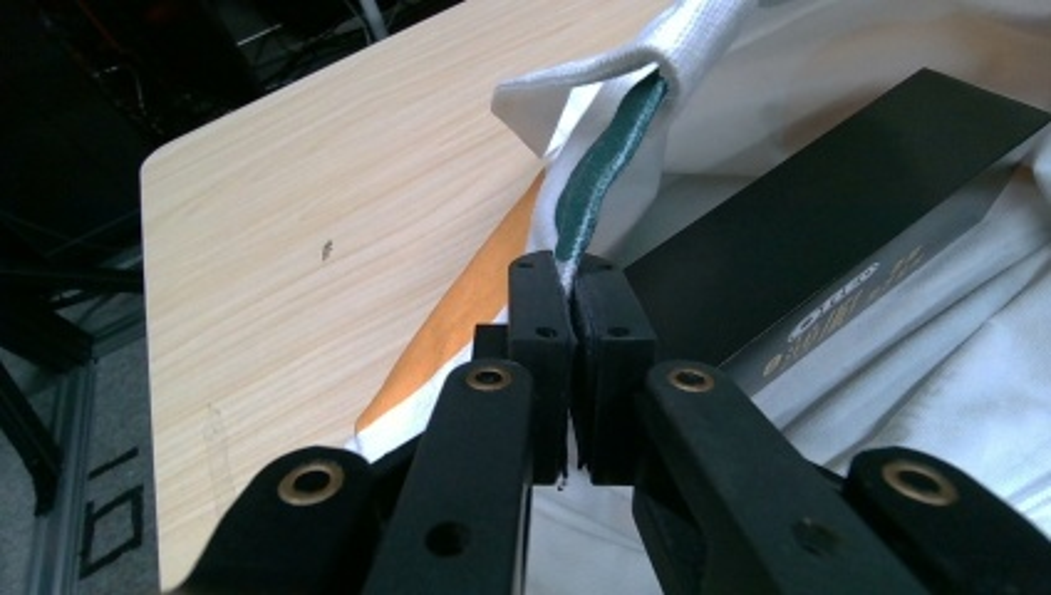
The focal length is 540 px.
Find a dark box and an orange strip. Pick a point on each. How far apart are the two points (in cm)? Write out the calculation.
Dark box: at (782, 264), depth ≈ 17.5 cm
Orange strip: at (472, 303), depth ≈ 23.4 cm
Offset across the image ≈ 10.7 cm
Depth offset = 23.4 - 17.5 = 5.9 cm
Distance = sqrt(offset across the image^2 + depth offset^2) = sqrt(10.7^2 + 5.9^2) = 12.2 cm
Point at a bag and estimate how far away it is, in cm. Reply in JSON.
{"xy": [925, 380], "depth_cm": 17.4}
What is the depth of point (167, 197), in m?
0.385
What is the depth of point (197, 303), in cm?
31.0
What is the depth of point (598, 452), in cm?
8.5
